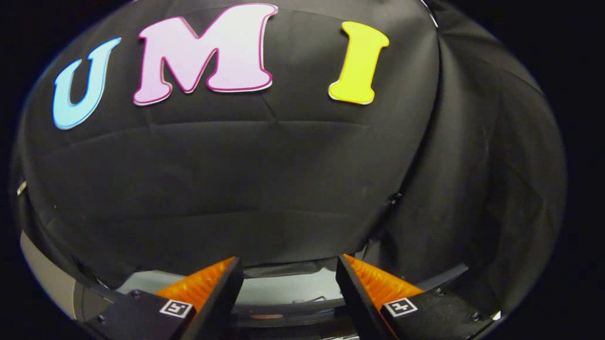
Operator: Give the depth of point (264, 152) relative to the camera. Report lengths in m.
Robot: 0.506 metres.
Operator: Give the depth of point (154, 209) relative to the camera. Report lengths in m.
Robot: 0.483 metres.
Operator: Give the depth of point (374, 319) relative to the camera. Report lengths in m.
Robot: 0.060 metres.
